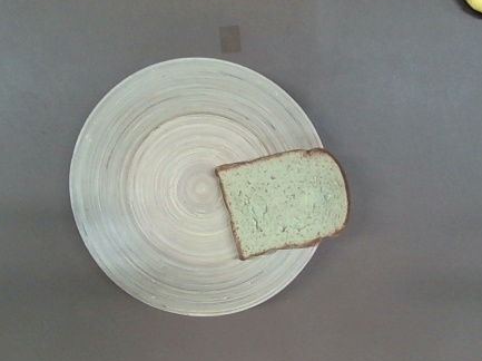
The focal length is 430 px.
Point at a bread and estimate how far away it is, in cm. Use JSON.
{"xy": [286, 203], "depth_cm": 49.3}
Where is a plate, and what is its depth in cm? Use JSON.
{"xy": [143, 196], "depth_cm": 52.8}
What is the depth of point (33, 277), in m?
0.557
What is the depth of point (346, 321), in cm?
57.3
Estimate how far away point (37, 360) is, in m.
0.579
